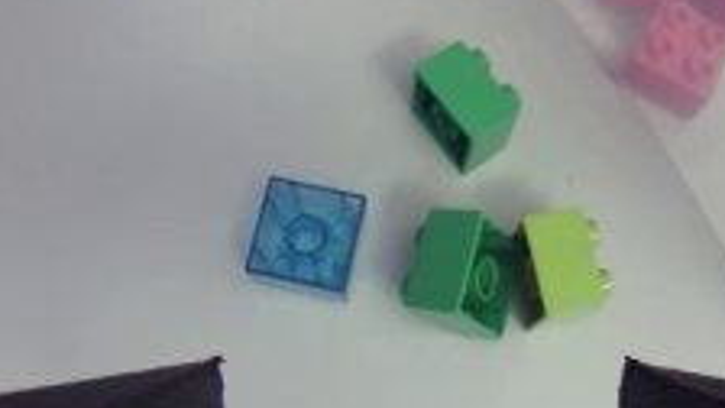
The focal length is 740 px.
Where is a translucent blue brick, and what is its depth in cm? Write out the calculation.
Position in the image: (305, 241)
Edges: (294, 283), (319, 186)
Apparent size = sqrt((319 - 294)^2 + (283 - 186)^2) = 100 px
Physical size: about 3.1 cm
Depth = focal length * physical size / apparent size = 740 * 3.1 / 100 = 22.9 cm
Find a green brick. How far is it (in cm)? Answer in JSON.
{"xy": [464, 102], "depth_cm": 23.0}
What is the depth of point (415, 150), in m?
0.26
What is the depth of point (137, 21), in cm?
26.7
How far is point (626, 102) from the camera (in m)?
0.27
